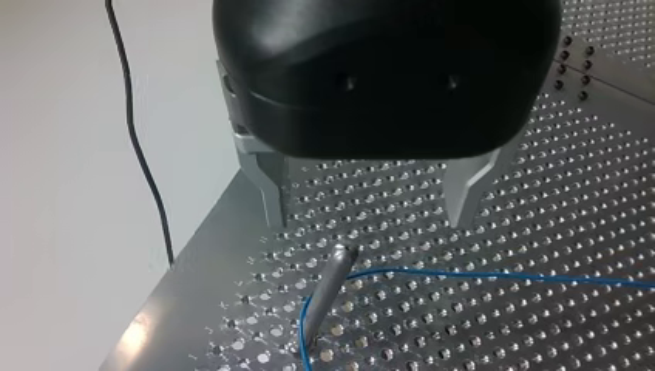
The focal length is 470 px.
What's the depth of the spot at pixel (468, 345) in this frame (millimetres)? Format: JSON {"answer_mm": 361}
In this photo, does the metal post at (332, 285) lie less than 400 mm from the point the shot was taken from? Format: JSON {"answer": true}
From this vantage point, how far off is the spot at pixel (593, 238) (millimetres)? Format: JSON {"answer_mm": 437}
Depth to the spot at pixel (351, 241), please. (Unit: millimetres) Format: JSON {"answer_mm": 388}
